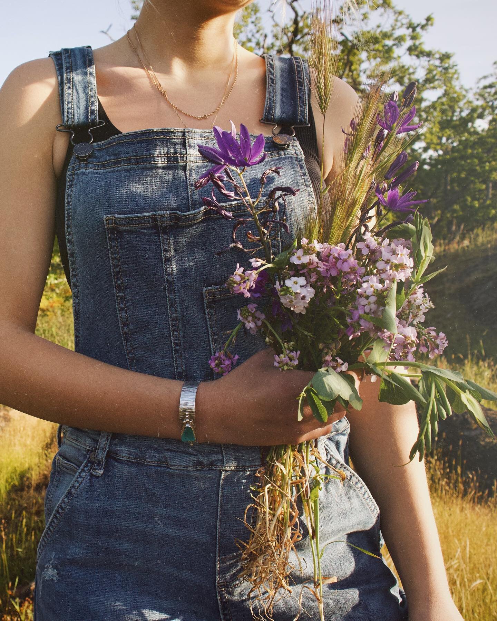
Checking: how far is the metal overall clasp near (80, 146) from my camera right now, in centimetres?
78 centimetres

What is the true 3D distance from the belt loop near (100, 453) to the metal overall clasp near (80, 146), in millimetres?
316 millimetres

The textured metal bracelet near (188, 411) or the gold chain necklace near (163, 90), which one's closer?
The textured metal bracelet

